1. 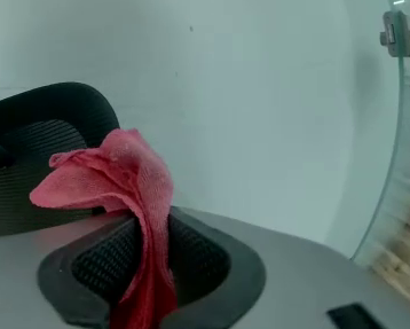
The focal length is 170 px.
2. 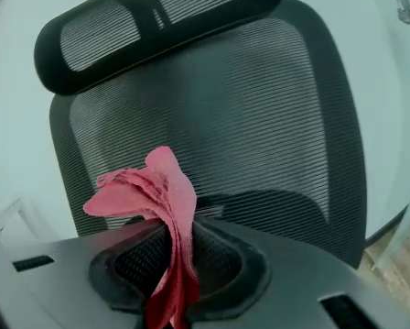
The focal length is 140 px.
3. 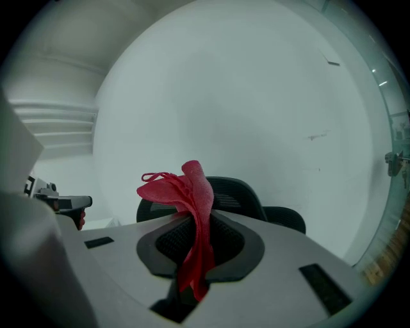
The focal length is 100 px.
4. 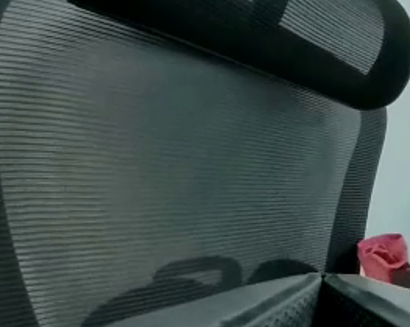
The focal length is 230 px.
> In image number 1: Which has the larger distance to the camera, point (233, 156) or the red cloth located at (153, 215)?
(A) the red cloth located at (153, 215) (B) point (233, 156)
B
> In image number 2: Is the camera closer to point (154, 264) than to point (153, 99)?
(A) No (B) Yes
B
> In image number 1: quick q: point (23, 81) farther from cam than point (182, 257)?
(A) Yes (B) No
A
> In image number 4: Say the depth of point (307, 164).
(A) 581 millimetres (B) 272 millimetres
B
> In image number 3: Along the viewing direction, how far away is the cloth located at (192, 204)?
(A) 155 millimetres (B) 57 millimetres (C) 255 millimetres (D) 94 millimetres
D
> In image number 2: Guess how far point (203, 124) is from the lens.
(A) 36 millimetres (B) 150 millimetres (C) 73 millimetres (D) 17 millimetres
B
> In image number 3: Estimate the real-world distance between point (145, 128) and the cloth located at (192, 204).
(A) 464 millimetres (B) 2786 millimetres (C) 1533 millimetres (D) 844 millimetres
A
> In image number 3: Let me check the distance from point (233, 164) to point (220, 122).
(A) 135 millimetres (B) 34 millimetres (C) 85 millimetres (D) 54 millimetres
A
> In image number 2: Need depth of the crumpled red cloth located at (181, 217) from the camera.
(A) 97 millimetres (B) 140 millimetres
A
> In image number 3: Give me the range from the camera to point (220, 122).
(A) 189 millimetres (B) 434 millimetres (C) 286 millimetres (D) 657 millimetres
C
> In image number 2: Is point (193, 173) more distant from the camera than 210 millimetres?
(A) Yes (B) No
B
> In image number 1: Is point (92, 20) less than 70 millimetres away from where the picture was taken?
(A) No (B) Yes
A
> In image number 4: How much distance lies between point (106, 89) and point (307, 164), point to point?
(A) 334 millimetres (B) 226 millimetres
B
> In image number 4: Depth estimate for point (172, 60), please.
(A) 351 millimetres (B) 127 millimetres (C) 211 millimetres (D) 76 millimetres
C
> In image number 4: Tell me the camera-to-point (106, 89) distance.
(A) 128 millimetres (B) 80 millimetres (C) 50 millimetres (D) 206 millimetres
D
